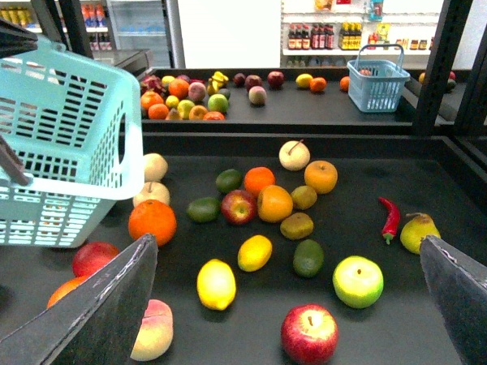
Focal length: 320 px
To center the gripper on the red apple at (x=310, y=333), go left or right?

Right.

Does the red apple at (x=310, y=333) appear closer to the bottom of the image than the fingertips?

Yes.

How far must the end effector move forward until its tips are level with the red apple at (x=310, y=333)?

202 mm.

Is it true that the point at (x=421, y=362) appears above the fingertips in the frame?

No.

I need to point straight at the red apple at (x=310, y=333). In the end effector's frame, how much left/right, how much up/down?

63 mm to the right, then 349 mm down.

